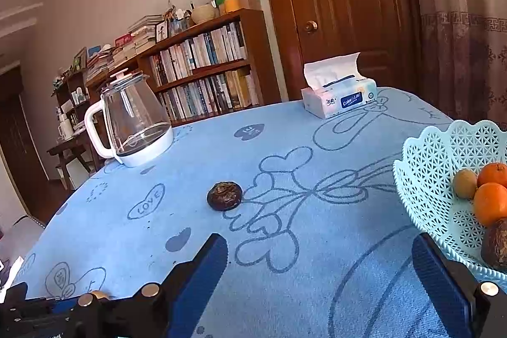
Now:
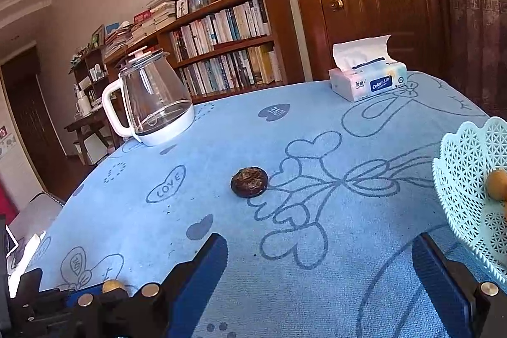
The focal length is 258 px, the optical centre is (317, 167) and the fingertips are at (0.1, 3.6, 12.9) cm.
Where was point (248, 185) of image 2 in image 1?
[223, 199]
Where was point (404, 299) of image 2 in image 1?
[375, 296]
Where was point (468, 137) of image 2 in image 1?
[431, 140]
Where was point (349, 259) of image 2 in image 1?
[320, 262]
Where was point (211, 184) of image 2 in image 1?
[189, 200]
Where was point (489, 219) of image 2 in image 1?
[457, 217]
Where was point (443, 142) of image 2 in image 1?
[405, 145]
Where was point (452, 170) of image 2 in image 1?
[417, 172]
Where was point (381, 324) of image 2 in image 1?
[352, 321]
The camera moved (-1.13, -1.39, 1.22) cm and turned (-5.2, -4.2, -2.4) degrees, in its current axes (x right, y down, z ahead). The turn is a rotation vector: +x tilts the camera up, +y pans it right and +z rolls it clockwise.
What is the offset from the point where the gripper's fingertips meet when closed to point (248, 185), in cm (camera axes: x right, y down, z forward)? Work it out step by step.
Match in image 1: (223, 199)
Lens distortion: small
With the camera's turn undone = (223, 199) rotated by (5.2, 4.2, 2.4) degrees = (244, 172)
Shift in y = 172 - 185 = -13 px
Pixels from centre = 172 - 167 = 5 px
Depth = (focal length * move down - pixels from centre * move ahead) / shift = (258 * (-1.39) - 5 * 1.22) / (-13) = (-358.62 - 6.1) / (-13) = -364.72 / (-13) = 28.1 cm
Right of the camera: about -7.7 cm
Down from the camera: about 2.1 cm
Offset = (right, down, depth) - fingertips = (-7.7, 2.1, 28.1) - (0.1, 3.6, 12.9) = (-7.8, -1.5, 15.2) cm
Between the fingers? no
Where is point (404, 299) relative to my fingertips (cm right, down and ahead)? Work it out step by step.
Match in image 1: (375, 296)
Lens distortion: too large to triangulate
Depth: about 15.7 cm
Right of the camera: about 6.1 cm
Down from the camera: about 9.3 cm
Offset = (right, down, depth) - fingertips = (6.1, 9.3, 15.7) - (0.1, 3.6, 12.9) = (6.0, 5.7, 2.8) cm
Between the fingers? no
